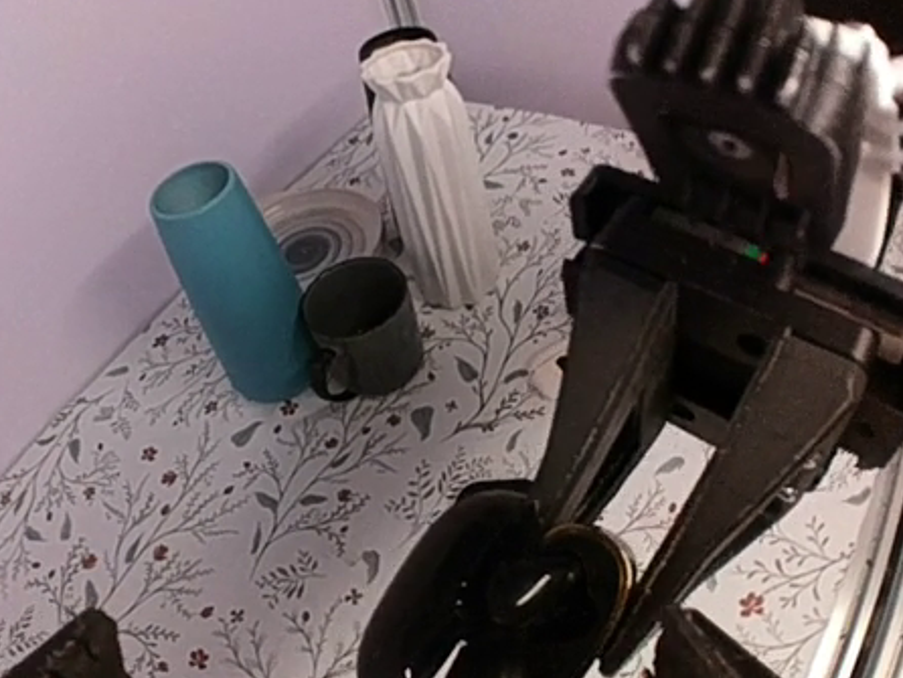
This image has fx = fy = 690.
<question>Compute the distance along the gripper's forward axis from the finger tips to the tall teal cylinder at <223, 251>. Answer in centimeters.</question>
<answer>40.2</answer>
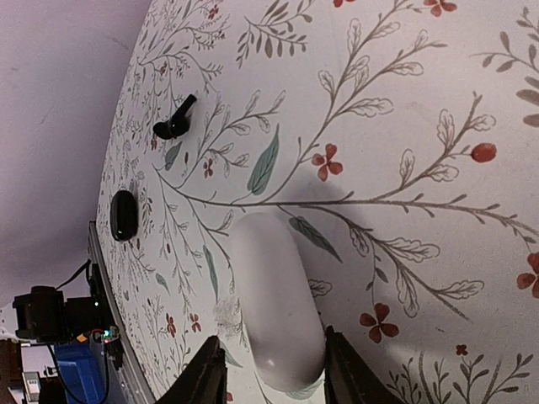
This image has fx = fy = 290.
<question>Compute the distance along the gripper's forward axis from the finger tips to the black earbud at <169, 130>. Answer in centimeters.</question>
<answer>13.4</answer>
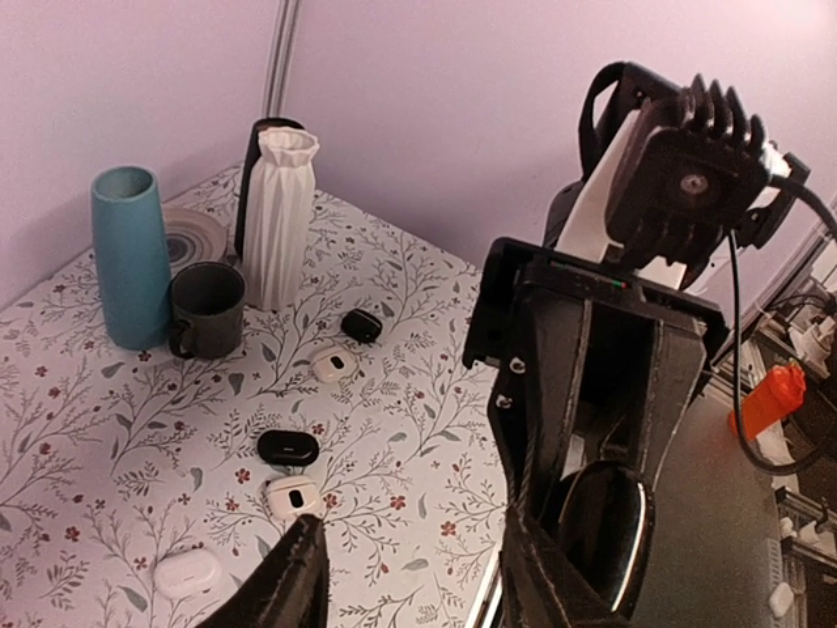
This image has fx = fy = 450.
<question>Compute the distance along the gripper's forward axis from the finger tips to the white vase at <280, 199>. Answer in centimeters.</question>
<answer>41.9</answer>
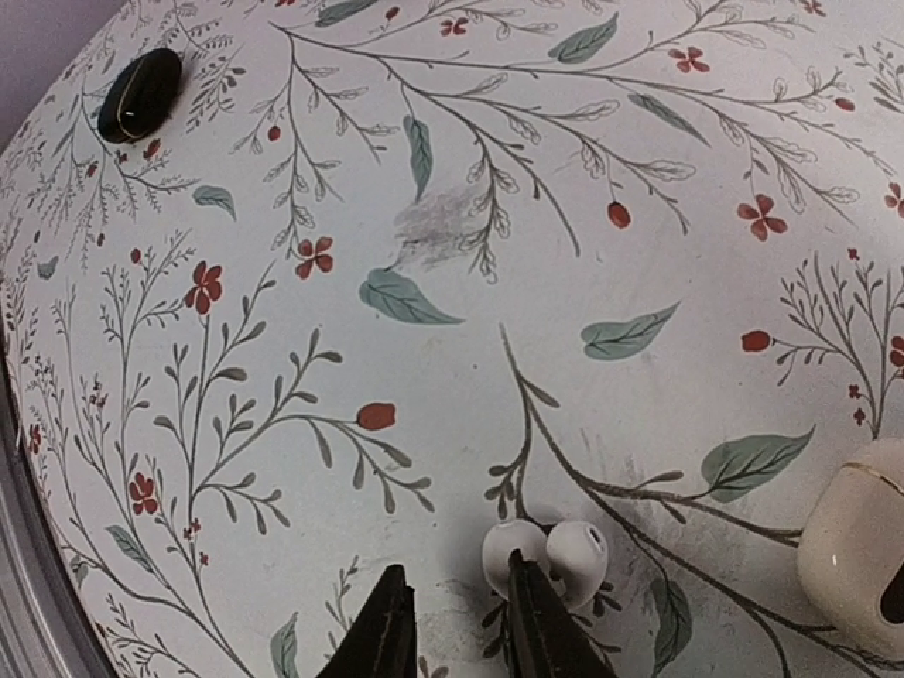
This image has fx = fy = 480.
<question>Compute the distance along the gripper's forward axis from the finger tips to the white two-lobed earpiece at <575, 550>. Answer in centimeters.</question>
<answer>0.6</answer>
